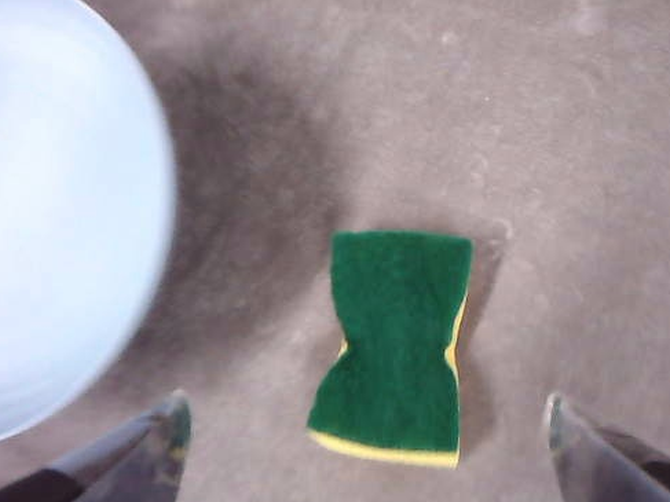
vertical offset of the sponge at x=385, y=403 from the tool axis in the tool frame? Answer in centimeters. Down 7 cm
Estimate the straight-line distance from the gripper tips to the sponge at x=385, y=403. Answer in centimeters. About 14 cm
